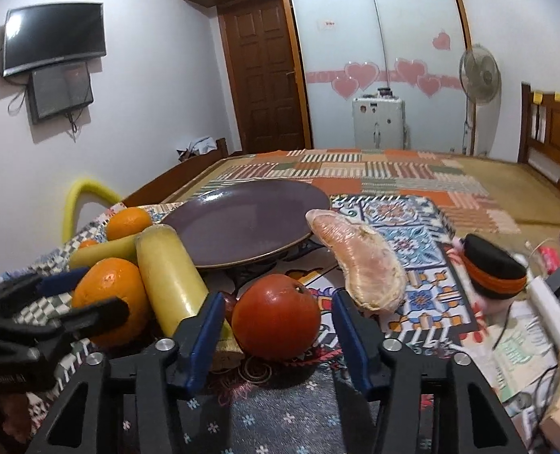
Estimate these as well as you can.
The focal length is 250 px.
<question>What's the depth of the red tomato @ (275, 324) in this frame?</question>
<answer>3.8 in</answer>
<question>Of point (261, 211) and the pinkish wrapped root @ (368, 267), is the latter farther from the camera?</question>
<answer>No</answer>
<question>How far away from the viewer does point (204, 57) sit?</question>
<answer>83.7 in</answer>
